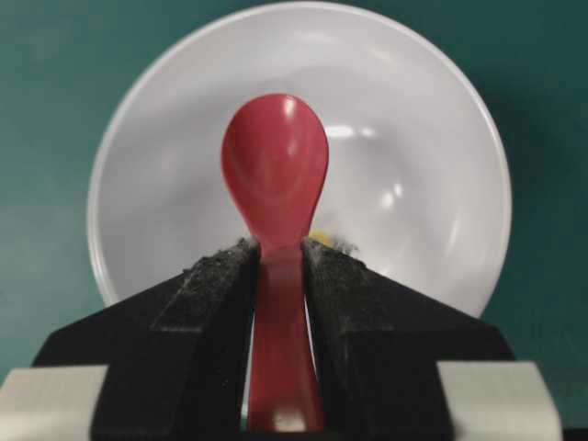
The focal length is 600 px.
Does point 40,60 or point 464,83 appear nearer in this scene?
point 464,83

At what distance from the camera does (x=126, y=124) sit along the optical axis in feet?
0.75

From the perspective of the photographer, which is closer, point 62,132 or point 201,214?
point 201,214

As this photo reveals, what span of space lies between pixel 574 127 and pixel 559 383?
0.11 m

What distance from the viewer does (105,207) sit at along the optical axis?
22.9cm

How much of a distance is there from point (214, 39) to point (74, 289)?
146 millimetres

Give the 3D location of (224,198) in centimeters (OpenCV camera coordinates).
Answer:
(-3.0, -1.4, 26.6)

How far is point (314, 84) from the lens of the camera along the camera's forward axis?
253 mm

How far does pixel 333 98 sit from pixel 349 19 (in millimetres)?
40

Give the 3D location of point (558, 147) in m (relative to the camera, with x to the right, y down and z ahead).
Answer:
(0.117, -0.036, 0.262)

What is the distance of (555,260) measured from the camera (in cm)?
25.6

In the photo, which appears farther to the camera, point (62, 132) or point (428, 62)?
point (62, 132)

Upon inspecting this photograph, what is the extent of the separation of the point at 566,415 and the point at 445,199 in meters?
0.10

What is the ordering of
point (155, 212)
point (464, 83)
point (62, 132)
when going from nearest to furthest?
point (464, 83)
point (155, 212)
point (62, 132)

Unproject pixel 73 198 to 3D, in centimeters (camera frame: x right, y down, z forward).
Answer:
(-11.1, -1.6, 30.4)

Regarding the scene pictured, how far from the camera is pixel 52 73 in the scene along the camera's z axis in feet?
1.03

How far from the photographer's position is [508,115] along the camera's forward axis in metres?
0.27

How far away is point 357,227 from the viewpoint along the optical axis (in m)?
0.26

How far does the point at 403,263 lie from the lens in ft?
0.83

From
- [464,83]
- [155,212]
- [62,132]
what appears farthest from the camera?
[62,132]

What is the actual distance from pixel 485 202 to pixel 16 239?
0.757 ft

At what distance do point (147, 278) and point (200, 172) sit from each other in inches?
2.07

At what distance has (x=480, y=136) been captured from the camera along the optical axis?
214 mm
